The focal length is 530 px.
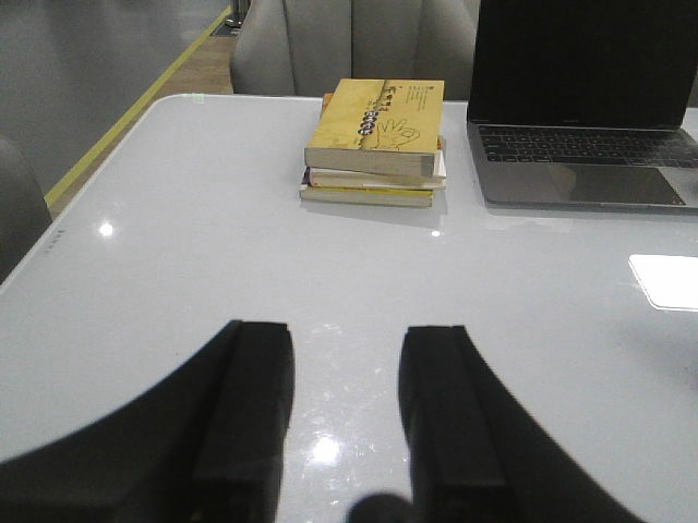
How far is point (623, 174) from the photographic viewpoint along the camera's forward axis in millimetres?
654

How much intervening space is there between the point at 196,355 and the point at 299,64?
1053mm

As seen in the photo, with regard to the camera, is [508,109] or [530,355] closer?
[530,355]

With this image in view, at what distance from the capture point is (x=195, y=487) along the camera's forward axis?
74 millimetres

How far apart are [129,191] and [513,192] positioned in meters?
0.450

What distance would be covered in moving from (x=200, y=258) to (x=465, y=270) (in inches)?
10.38

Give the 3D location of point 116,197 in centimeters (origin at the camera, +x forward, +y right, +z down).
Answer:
(62.2, -27.0, -4.6)

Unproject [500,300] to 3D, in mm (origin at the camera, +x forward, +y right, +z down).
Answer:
(493, 138, 58)

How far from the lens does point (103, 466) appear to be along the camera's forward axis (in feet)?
0.208

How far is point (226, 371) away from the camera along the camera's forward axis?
9.6 cm

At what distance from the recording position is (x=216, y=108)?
822 millimetres

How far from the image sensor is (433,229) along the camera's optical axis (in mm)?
581

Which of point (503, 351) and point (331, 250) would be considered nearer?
point (503, 351)

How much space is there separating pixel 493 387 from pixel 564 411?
1.153ft

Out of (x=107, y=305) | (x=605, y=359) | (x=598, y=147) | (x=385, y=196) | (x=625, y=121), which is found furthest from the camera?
(x=625, y=121)

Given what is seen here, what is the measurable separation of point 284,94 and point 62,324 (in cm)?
71.4

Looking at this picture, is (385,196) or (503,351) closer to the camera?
(503,351)

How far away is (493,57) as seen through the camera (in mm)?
734

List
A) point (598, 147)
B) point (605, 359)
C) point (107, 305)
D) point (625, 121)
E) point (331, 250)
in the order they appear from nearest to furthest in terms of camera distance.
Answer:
1. point (605, 359)
2. point (107, 305)
3. point (331, 250)
4. point (598, 147)
5. point (625, 121)

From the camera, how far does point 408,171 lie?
0.591 meters

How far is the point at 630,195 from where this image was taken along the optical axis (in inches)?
24.38

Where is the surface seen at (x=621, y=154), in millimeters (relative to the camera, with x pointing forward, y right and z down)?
(697, 350, -107)

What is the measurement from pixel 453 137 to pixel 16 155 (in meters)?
0.591
